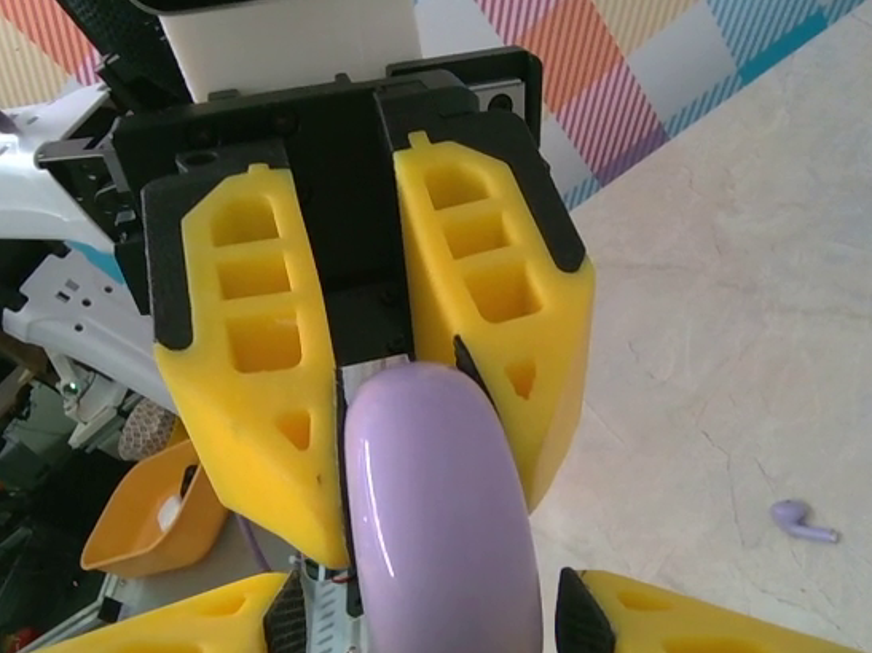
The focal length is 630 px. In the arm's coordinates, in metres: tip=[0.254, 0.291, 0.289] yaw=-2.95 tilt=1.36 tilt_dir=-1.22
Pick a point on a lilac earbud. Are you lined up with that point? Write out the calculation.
Lilac earbud: at (789, 513)
Where the gripper would land if lowered straight down: (429, 604)
Offset right in the picture ≈ 0.039 m
Offset up in the picture ≈ 0.151 m
Picture right, in the arm's axes = (cos(yaw), sin(yaw)) = (cos(-2.95), sin(-2.95)) = (-0.982, -0.190)
Picture up, in the arm's axes = (-sin(yaw), cos(yaw)) = (0.190, -0.982)
Move = offset right × picture right + offset up × picture up = 0.039 × (-0.982, -0.190) + 0.151 × (0.190, -0.982) = (-0.010, -0.156) m
New position = tip + move = (0.254, 0.291) + (-0.010, -0.156) = (0.244, 0.135) m
Distance to move = √((-0.010)² + (-0.156)²) = 0.156 m
Lined up (within 0.02 m)? 0.156 ≥ 0.02, so no
